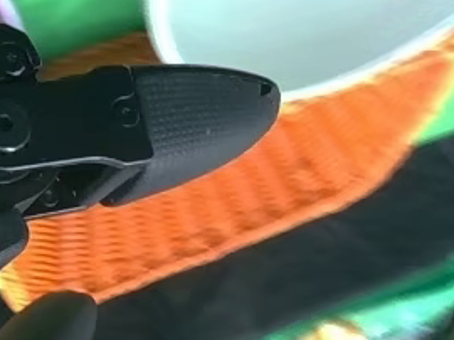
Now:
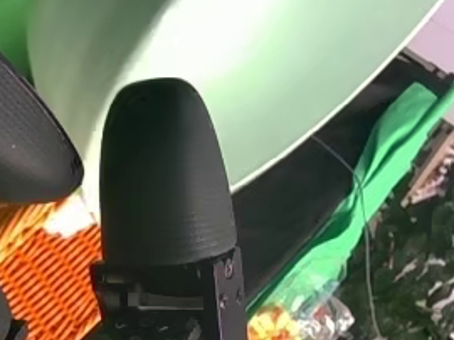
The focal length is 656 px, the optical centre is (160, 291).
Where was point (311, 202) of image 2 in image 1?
[437, 239]
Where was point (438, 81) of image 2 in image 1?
out of view
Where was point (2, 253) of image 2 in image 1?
hidden
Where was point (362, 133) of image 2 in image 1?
out of view
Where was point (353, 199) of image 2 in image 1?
out of view
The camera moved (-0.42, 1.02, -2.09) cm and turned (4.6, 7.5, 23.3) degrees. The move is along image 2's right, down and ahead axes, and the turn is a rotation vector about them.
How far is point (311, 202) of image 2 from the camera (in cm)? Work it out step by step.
Same point in image 1: (437, 239)
Lens distortion: small
Without the rotation = (437, 239) rotated by (-4.6, -7.5, -23.3) degrees = (311, 208)
Parallax in y = 208 − 202 = 6 px, too small to triangulate
Estimated depth ≈ 106.9 cm
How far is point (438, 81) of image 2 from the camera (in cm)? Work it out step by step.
Same point in image 1: out of view, so can't triangulate
Estimated depth ≈ 120.0 cm
